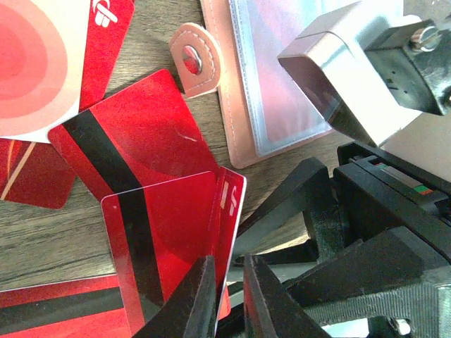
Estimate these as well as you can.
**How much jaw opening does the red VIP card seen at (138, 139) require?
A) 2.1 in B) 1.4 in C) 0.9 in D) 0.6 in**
A)

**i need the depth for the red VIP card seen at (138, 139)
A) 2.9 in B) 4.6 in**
B)

